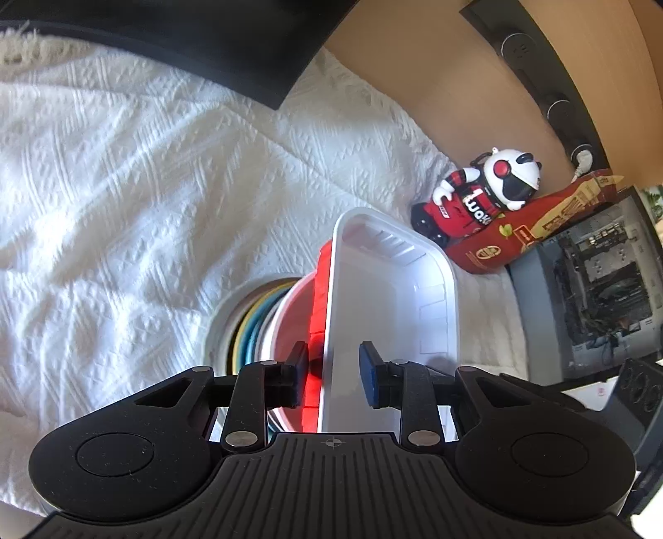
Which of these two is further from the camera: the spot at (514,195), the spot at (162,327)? spot at (514,195)
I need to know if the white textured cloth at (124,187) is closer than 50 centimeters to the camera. yes
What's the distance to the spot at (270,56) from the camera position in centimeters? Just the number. 25.7
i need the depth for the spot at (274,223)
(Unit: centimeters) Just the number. 36.0
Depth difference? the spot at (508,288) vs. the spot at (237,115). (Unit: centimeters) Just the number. 33.7
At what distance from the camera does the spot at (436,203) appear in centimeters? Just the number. 45.7
